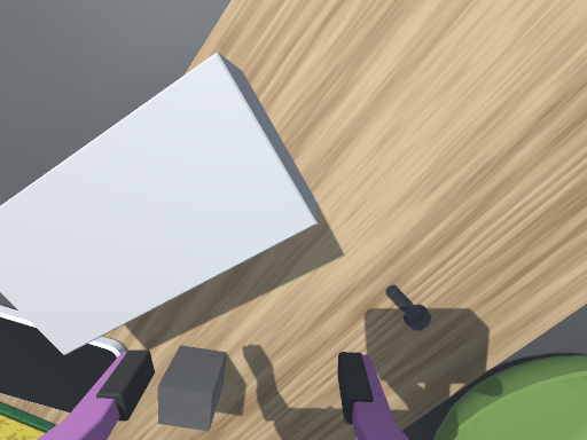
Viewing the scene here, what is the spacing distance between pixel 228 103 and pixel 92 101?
9.3cm

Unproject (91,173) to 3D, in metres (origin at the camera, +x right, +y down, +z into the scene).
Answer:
(-0.081, -0.019, 0.115)

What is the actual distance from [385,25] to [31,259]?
192 millimetres

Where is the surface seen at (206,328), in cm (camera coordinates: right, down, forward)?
(-5.8, 7.2, 19.2)

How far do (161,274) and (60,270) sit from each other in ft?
0.153

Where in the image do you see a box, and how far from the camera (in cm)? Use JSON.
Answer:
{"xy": [151, 209], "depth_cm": 11.9}

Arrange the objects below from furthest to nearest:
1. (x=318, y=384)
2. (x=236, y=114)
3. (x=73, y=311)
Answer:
(x=318, y=384), (x=73, y=311), (x=236, y=114)

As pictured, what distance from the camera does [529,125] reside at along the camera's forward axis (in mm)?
143

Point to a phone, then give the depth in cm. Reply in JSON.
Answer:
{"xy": [46, 366], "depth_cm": 19.7}

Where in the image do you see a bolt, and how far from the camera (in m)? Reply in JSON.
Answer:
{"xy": [415, 314], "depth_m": 0.168}

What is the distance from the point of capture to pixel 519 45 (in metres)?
0.132

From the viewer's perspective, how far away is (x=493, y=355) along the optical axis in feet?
0.621

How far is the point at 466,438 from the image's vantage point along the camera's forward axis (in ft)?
0.685

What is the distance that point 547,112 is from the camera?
0.140 m

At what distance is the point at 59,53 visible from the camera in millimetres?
141

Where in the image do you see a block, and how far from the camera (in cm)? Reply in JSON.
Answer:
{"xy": [192, 389], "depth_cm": 16.8}

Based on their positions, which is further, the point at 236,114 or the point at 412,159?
the point at 412,159

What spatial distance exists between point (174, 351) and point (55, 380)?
8.7 centimetres

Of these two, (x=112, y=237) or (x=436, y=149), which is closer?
(x=112, y=237)

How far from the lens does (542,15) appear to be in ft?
0.419

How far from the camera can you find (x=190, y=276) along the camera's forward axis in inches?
5.08
